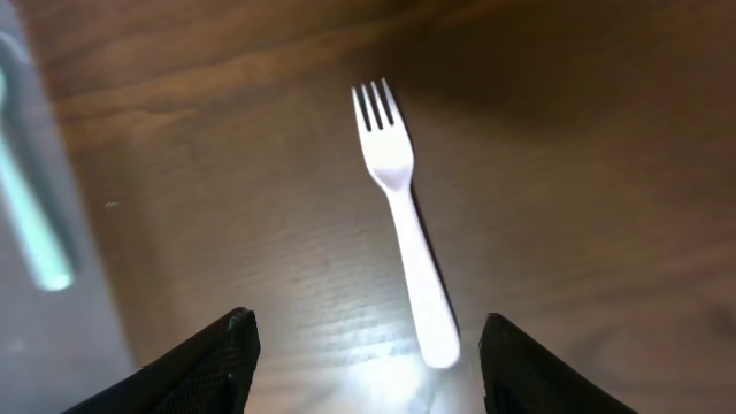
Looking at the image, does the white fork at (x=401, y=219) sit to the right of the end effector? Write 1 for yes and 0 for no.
1
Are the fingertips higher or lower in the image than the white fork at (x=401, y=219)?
lower
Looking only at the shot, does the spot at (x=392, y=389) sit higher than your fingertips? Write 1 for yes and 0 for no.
0
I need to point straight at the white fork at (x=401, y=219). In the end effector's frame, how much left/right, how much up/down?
right: 0.020 meters and down: 0.021 meters
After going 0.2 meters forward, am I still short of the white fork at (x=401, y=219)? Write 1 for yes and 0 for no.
0
